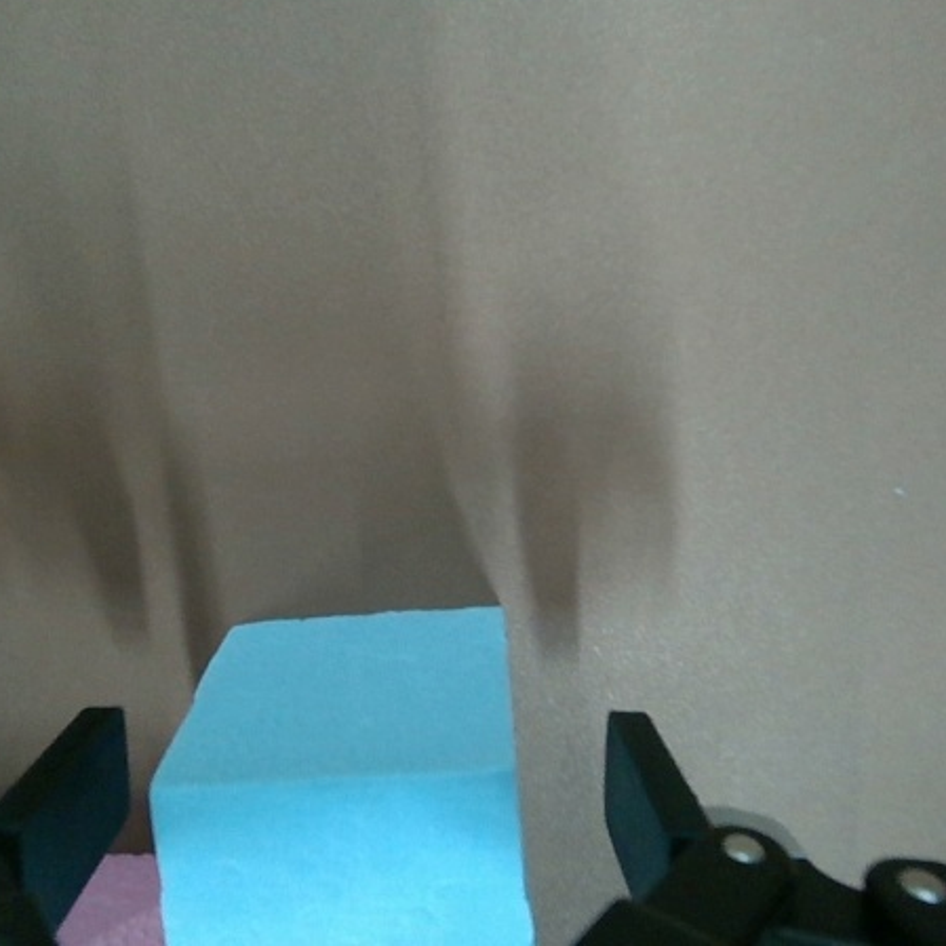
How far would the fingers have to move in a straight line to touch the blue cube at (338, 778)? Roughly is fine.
5 centimetres
